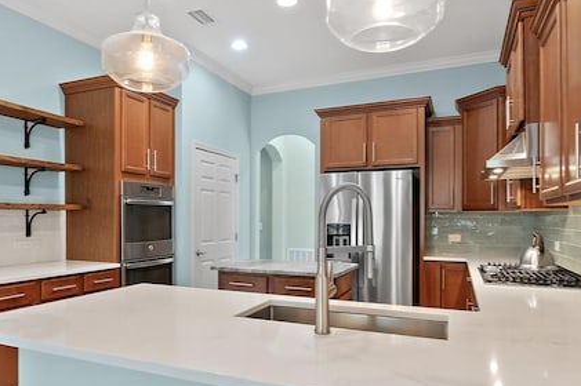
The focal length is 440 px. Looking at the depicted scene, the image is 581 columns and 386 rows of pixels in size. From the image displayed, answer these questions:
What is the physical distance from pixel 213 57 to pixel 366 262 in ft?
9.13

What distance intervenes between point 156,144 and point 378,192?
7.36ft

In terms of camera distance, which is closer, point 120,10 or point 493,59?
point 120,10

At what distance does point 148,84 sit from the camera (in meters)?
2.06

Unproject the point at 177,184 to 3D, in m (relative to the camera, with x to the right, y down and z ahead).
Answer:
(-1.20, -0.09, 4.63)

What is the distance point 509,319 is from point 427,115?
3523 mm

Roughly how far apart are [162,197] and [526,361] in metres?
3.50

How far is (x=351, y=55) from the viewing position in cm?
499

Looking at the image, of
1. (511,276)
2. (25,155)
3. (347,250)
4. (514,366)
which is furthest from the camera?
(25,155)

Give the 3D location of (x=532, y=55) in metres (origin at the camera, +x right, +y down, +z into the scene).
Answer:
(1.32, -0.74, 2.58)

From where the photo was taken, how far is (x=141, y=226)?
3.88 metres

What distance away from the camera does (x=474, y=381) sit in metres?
1.03

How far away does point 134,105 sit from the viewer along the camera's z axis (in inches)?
152

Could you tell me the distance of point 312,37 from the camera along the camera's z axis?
14.8ft

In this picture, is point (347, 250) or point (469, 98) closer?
point (347, 250)

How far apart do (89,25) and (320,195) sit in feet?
9.75

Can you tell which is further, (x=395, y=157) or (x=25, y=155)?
(x=395, y=157)

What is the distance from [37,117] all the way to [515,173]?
3.43 meters

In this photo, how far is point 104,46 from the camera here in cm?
188

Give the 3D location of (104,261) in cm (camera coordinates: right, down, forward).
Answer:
(-156, 57, 358)

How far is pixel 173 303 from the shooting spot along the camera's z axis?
6.06 ft

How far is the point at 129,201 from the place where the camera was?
145 inches

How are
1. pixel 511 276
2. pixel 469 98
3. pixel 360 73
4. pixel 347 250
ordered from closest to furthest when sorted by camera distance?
pixel 347 250
pixel 511 276
pixel 469 98
pixel 360 73
